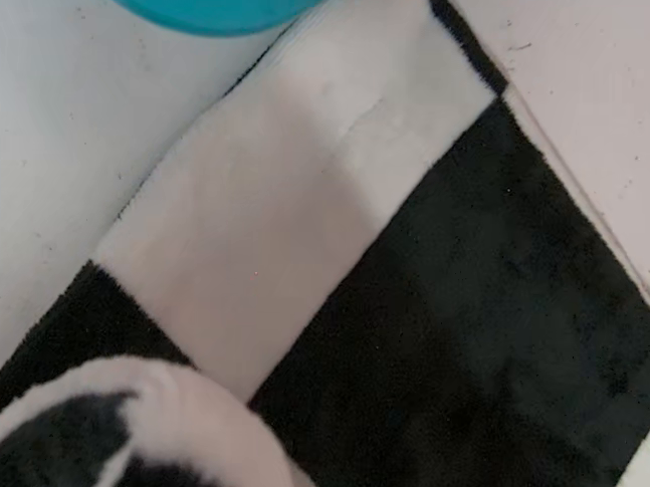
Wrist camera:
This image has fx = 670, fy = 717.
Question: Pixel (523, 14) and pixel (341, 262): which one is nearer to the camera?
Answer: Pixel (341, 262)

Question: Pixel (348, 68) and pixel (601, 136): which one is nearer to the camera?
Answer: Pixel (348, 68)

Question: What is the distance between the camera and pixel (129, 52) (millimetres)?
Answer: Approx. 211 millimeters

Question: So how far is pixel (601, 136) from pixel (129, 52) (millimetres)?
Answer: Approx. 205 millimeters

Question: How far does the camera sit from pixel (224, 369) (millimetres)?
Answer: Approx. 226 millimeters

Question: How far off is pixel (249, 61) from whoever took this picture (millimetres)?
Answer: Approx. 231 millimeters

